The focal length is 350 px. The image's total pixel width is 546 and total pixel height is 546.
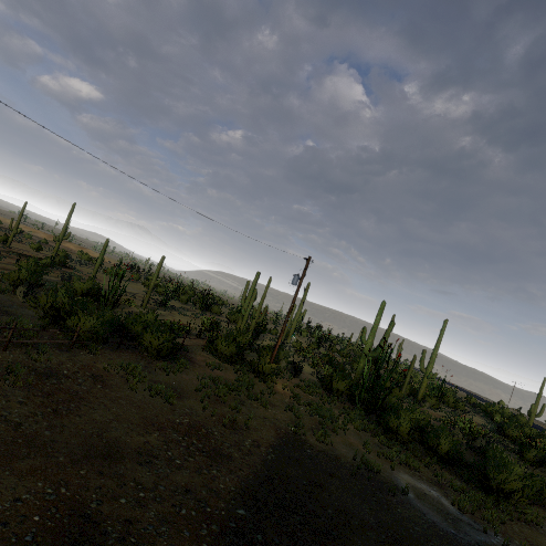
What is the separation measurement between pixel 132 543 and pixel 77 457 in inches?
94.4

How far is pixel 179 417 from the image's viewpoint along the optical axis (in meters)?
11.3

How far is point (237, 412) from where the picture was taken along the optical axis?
45.9ft

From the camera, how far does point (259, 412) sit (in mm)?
15247

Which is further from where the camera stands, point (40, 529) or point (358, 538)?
point (358, 538)

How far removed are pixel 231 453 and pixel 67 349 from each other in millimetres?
7377

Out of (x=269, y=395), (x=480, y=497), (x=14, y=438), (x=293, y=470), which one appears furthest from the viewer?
(x=269, y=395)

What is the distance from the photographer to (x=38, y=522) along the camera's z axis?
5080mm

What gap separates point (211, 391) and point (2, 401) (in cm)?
849

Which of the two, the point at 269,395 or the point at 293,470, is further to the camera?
the point at 269,395

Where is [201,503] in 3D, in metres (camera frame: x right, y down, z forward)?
(-1.49, 4.78, 7.21)

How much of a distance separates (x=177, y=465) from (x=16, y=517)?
12.5 ft

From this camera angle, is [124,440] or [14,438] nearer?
[14,438]

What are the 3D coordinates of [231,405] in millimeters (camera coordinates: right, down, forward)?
(-1685, 5294, 14000)

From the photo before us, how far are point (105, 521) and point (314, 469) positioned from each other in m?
7.60

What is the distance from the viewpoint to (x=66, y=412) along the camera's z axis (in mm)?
8711

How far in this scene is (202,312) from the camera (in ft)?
176

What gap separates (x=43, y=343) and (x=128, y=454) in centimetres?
706

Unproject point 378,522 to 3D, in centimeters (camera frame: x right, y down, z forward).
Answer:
(279, 668, 960)

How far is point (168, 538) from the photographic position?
5.81 m

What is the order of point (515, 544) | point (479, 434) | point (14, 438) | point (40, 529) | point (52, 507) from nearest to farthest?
1. point (40, 529)
2. point (52, 507)
3. point (14, 438)
4. point (515, 544)
5. point (479, 434)

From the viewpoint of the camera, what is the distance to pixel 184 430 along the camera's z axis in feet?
34.6

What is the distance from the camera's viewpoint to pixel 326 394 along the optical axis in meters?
24.8
